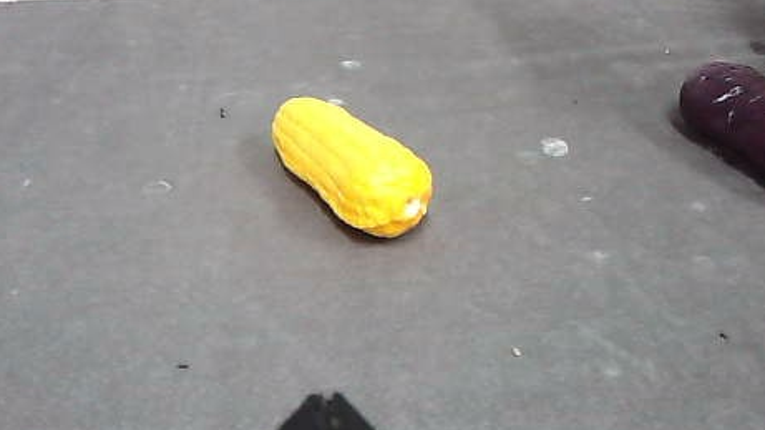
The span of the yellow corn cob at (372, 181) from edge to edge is 4.6 cm.
